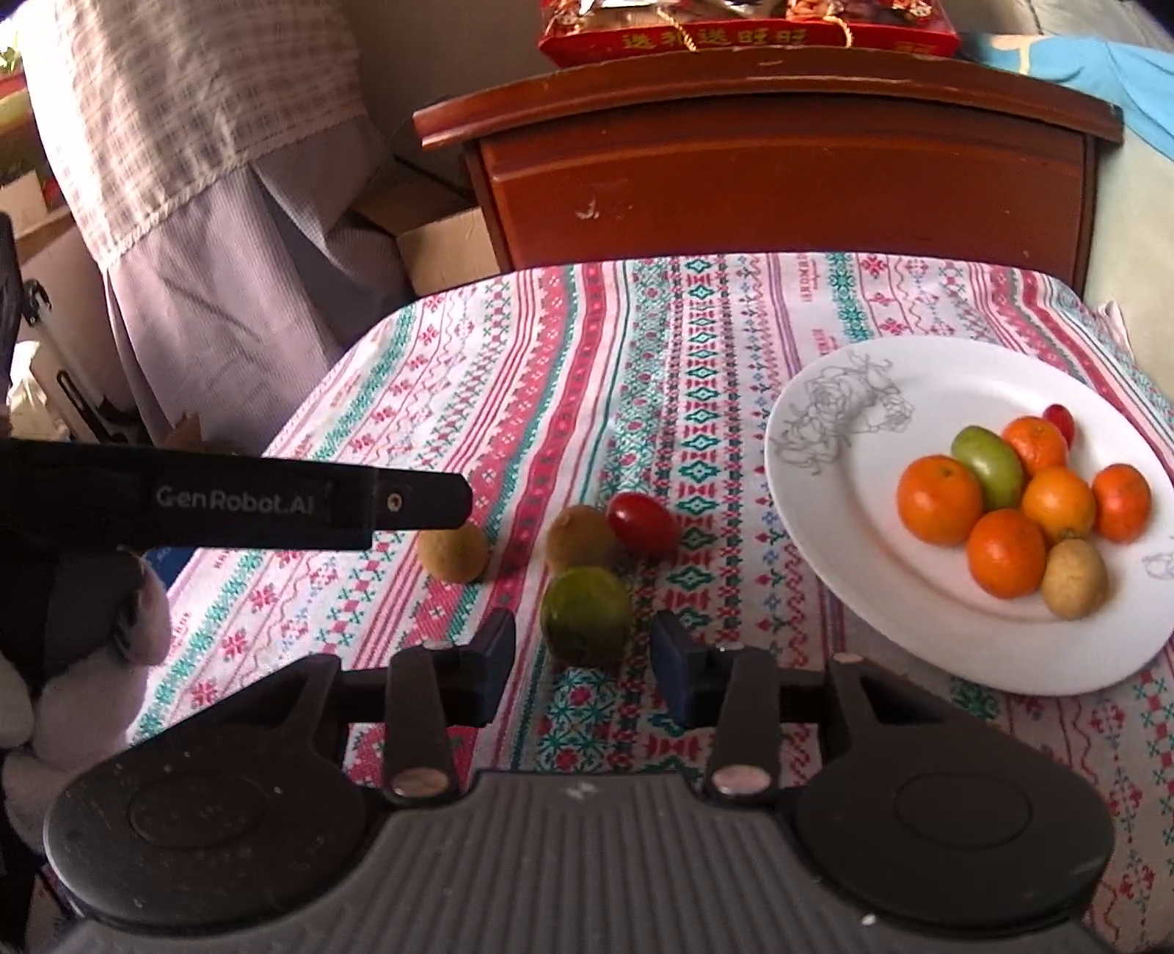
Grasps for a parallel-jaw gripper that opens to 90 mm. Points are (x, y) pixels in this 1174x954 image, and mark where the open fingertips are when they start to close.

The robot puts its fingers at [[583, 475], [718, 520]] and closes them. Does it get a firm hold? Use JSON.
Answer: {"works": false, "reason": "slips"}

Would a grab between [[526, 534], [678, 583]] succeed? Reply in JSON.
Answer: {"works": true}

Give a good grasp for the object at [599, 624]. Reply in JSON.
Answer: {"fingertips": [[519, 591], [687, 564]]}

